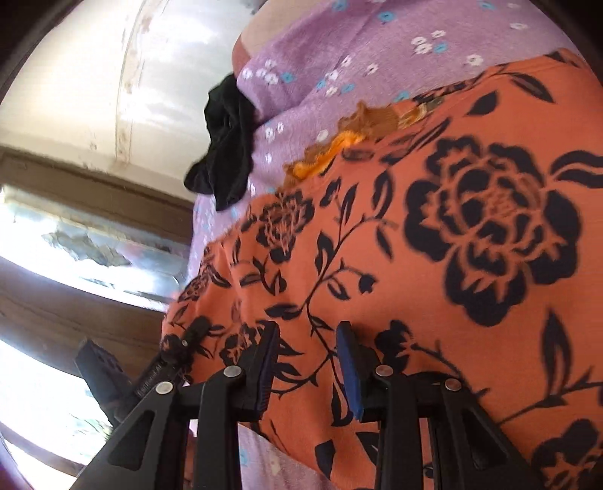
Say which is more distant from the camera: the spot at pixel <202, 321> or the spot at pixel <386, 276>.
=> Seen from the camera, of the spot at pixel <202, 321> and the spot at pixel <386, 276> the further one is the spot at pixel <202, 321>.
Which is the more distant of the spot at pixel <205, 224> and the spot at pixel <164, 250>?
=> In terms of distance to the camera, between the spot at pixel <205, 224> and the spot at pixel <164, 250> the larger belongs to the spot at pixel <164, 250>.
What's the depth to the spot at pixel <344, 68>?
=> Measured from the camera, the spot at pixel <344, 68> is 0.233 m away.
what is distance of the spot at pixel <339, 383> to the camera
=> The z-distance from the camera to the spot at pixel <339, 383> is 0.122 m.
